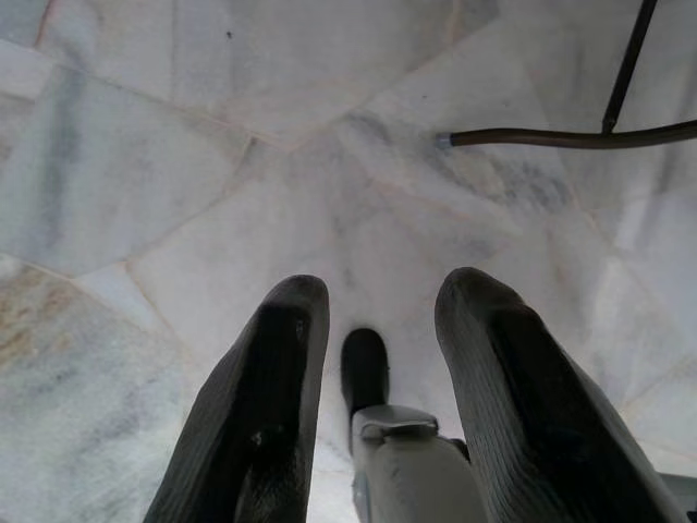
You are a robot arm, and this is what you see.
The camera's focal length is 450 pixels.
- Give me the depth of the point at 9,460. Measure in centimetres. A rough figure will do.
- 64cm
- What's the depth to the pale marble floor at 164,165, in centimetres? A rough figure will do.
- 70cm
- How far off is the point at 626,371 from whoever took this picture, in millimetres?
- 694mm
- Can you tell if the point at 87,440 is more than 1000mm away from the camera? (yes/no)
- no
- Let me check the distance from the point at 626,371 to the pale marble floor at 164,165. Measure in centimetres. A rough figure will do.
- 80cm
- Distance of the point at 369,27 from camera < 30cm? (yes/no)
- no
